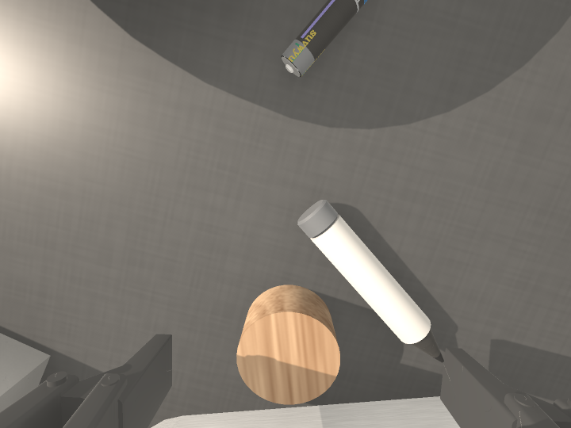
gripper move toward the cylinder: 0.7 cm to the left, then 0.9 cm up, then 0.1 cm back
left or right from the fingertips to the marker: right
the spot at (x=402, y=378) left-right relation to gripper: right
required lateral move for the spot at (x=109, y=143): left
sideways offset of the battery from fingertips: 0.4 cm to the right
